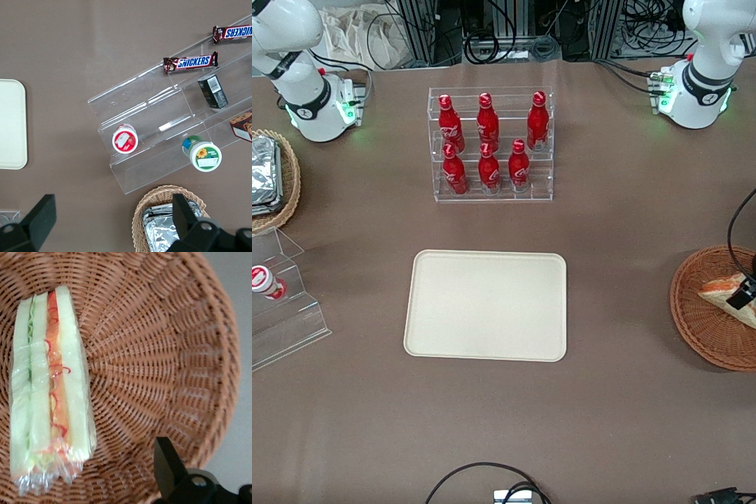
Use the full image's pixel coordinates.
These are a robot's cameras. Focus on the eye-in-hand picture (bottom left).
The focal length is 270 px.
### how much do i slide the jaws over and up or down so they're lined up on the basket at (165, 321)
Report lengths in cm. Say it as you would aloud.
Eight centimetres right / seven centimetres up

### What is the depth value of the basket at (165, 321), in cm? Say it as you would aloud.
Twenty-seven centimetres

